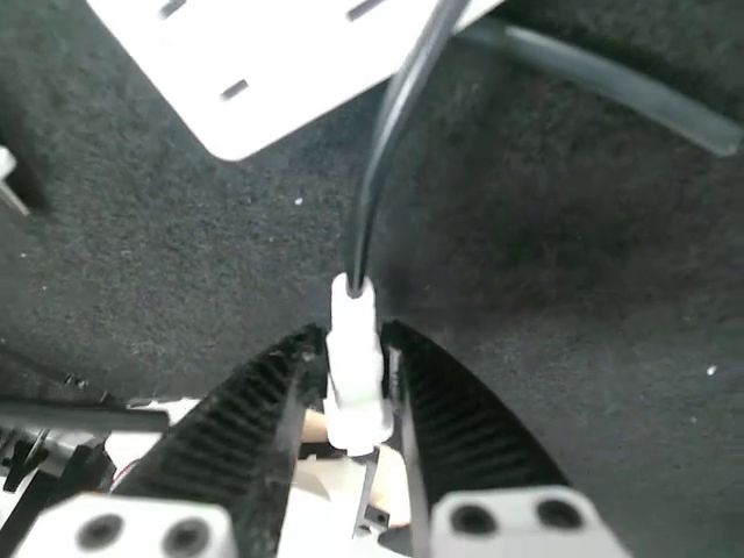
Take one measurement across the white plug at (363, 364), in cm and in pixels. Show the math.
Real size ≈ 1.3 cm
Endpoints: (328, 364), (384, 364)
Size in pixels = 384 - 328 = 56 px
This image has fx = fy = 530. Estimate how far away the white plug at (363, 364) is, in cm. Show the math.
Distance = focal length * real size / size in pixels = 530 * 1.3 / 56 = 12.3 cm
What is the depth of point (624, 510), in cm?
18.9
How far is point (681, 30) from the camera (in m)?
0.079
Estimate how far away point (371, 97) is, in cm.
9.5
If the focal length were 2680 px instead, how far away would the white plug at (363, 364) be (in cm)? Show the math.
Distance = focal length * real size / size in pixels = 2680 * 1.3 / 56 = 62.2 cm
